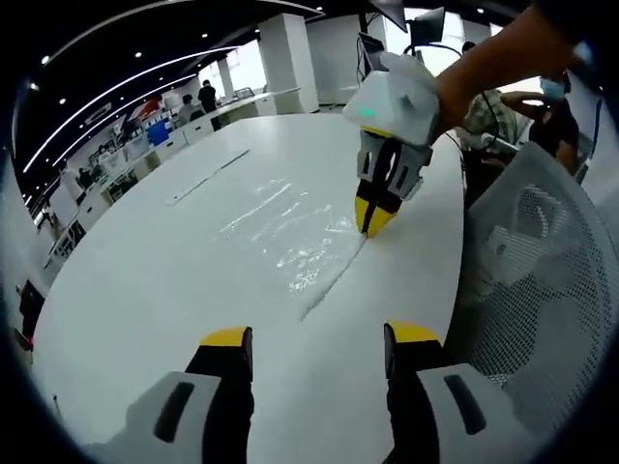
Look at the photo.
In this image, the depth of the white table seen at (145, 290) is roughly 0.24 m.
From the camera's viewpoint, the farther of pixel (296, 301) and pixel (366, 379) is pixel (296, 301).
Pixel (387, 254) appears at a camera distance of 0.24 m.
The estimated distance from pixel (266, 130) to pixel (366, 379) is 0.83 m.
Measured from the camera, pixel (355, 284) is 0.22 m away.
Between pixel (266, 130) and pixel (238, 255), the object deeper in the scene is pixel (266, 130).
